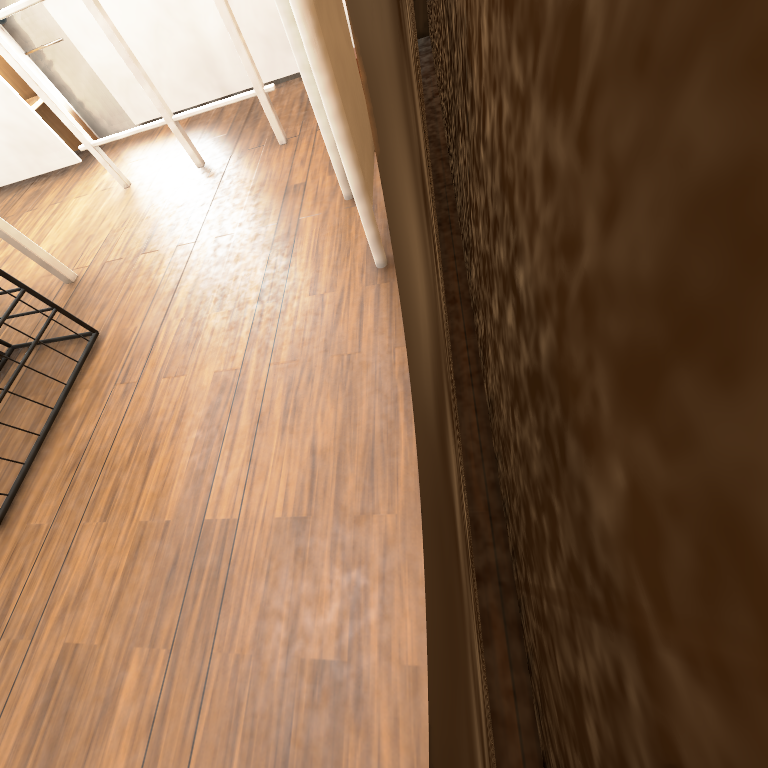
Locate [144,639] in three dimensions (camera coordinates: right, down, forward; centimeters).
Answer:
(-74.8, 79.8, 105.5)

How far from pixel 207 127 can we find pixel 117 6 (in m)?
0.91

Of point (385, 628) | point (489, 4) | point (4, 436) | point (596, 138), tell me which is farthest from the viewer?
point (4, 436)

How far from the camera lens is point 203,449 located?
1346mm

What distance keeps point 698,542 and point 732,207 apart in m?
0.14

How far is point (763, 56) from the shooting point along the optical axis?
0.323ft

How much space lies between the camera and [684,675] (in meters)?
0.17

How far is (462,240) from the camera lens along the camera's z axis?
149.7 centimetres

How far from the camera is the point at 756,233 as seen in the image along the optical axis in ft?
0.35

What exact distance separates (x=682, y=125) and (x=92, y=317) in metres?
2.61

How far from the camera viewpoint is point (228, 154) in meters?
2.60

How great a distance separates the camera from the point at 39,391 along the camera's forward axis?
1.76 m

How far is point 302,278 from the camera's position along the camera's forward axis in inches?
67.00

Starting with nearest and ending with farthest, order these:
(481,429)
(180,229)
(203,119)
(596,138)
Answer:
1. (596,138)
2. (481,429)
3. (180,229)
4. (203,119)

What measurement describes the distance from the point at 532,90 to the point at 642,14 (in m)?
0.20

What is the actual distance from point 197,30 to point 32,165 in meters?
2.03

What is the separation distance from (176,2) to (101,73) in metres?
0.98

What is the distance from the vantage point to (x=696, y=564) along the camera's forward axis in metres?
0.15

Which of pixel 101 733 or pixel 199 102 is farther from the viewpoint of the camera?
pixel 199 102

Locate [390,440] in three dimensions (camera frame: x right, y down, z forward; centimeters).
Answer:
(2.3, 19.7, 117.9)

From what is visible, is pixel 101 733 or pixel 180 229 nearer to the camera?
pixel 101 733

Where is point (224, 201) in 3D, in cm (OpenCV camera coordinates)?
(-107.0, -122.4, 226.7)
